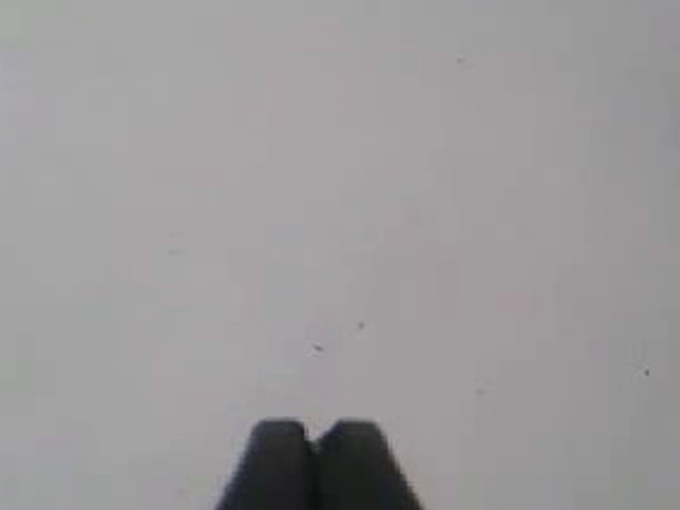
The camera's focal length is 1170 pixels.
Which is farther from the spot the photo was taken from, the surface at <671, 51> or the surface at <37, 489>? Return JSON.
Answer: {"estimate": "surface at <671, 51>"}
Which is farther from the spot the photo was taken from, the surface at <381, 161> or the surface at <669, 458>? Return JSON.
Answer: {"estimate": "surface at <381, 161>"}
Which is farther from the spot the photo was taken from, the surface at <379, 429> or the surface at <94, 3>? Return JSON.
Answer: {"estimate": "surface at <94, 3>"}
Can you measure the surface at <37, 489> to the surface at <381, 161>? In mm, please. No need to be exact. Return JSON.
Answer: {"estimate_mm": 165}
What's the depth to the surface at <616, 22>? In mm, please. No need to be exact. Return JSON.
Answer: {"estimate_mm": 476}
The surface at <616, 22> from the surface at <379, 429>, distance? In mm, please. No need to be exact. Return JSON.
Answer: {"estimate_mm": 240}
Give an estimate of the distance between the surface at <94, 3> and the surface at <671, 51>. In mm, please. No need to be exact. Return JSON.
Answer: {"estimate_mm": 230}
